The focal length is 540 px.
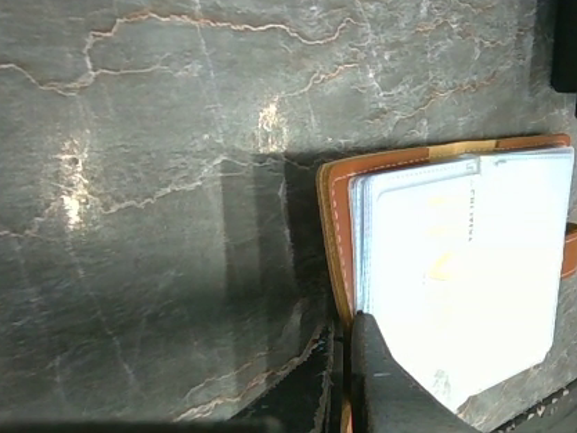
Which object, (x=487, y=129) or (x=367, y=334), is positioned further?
(x=487, y=129)

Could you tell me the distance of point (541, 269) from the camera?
20.8cm

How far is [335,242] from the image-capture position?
141mm

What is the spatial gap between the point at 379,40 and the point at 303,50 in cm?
2.8

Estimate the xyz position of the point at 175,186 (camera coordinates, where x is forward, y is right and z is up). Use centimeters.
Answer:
(12.6, -2.5, 0.7)

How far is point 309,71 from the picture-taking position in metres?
0.145

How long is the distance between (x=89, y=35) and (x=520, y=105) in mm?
166

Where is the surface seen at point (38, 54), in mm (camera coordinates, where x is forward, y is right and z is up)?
(106, -45, 29)

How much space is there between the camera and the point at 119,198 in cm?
11.9

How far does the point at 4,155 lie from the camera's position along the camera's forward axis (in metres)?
0.106

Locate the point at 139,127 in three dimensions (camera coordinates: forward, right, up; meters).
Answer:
(0.120, -0.031, 0.018)

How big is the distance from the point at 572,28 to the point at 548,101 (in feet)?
0.099

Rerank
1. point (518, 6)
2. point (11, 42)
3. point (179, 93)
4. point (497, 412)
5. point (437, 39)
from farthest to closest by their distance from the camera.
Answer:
point (497, 412) > point (518, 6) > point (437, 39) > point (179, 93) > point (11, 42)

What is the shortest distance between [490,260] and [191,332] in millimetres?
107

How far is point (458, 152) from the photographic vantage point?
180 millimetres

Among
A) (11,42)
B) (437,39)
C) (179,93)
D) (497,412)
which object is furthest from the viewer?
(497,412)

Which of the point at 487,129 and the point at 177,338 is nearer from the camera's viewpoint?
the point at 177,338

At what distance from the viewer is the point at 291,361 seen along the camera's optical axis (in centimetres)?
15.7

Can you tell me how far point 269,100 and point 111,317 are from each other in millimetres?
63

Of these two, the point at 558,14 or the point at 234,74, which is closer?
the point at 234,74

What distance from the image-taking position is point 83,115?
0.369ft

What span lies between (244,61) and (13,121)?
5.1cm

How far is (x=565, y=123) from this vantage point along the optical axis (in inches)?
9.42
